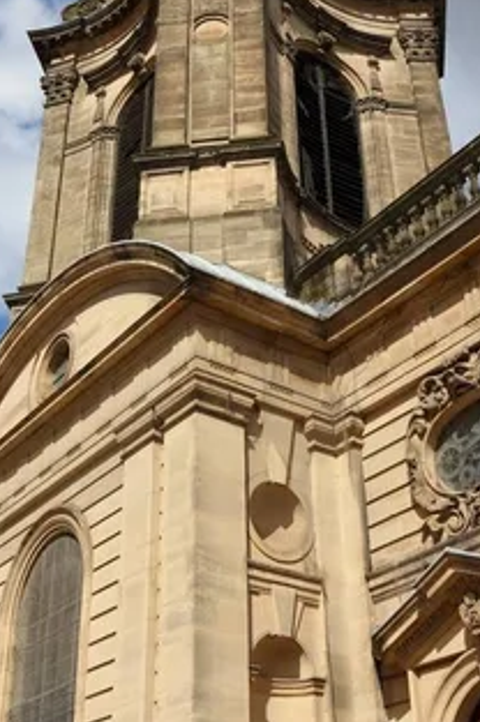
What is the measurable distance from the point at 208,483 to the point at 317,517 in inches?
65.5

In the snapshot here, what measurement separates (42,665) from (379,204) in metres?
10.3

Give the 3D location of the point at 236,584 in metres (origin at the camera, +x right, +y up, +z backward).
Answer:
(-0.04, -2.36, -11.29)

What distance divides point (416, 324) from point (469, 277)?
3.06ft

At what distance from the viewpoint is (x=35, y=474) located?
51.1ft

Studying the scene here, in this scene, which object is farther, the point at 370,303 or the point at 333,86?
the point at 333,86

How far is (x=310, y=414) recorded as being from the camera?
13.1 m

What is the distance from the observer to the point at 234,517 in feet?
38.2

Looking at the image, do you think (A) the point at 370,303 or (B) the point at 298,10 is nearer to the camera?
(A) the point at 370,303

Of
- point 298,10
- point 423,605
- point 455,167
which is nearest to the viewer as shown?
point 423,605

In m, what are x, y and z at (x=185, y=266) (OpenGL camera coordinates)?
(-0.64, 1.13, -12.55)

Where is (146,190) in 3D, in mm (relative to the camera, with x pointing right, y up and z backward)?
(-1525, 2790, -17163)

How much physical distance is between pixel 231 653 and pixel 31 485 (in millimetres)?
5657

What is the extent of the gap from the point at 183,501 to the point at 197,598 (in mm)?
1122

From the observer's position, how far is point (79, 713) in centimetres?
1250

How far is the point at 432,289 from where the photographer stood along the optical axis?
12358 millimetres

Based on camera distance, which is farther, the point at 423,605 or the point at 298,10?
the point at 298,10

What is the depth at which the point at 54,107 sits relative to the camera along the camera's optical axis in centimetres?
2352

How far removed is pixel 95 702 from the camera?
1229cm

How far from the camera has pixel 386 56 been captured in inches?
878

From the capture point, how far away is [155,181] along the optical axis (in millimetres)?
17202

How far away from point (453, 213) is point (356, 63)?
10.2 metres

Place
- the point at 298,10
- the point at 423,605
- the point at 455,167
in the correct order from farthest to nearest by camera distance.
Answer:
the point at 298,10 > the point at 455,167 > the point at 423,605
